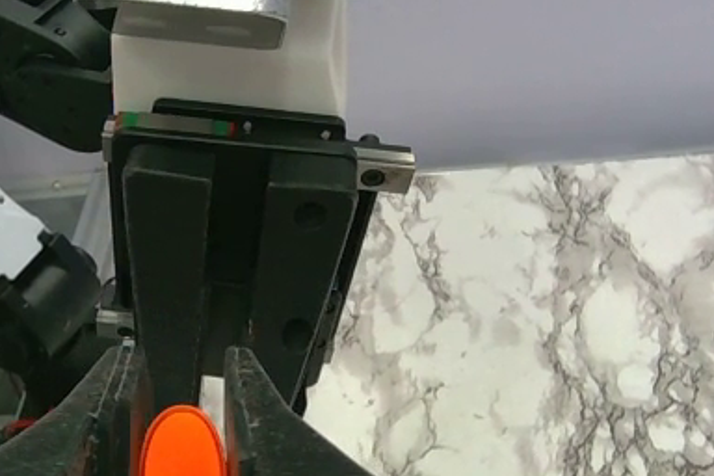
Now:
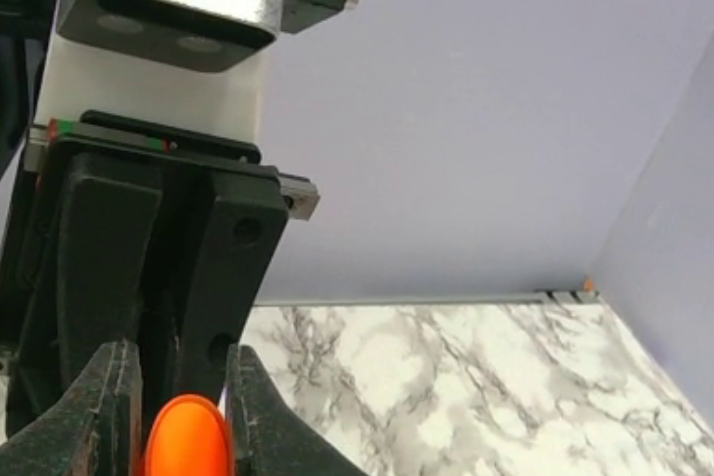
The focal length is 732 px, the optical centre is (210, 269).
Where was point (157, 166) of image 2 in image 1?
moved
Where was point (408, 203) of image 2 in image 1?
[701, 39]
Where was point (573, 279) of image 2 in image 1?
out of view
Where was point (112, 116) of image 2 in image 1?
moved
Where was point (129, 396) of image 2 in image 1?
on the gripper
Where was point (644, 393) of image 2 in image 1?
out of view
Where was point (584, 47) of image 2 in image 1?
out of view
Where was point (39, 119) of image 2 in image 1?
moved
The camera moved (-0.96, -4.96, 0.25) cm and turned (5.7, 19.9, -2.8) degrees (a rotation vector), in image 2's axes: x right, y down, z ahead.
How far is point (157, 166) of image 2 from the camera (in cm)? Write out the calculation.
Match in image 1: it moved, so can't triangulate
Estimated depth ≈ 17.4 cm
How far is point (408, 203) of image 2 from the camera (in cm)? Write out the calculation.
Match in image 1: (701, 39)
Lens distortion: too large to triangulate
Estimated depth ≈ 79.1 cm
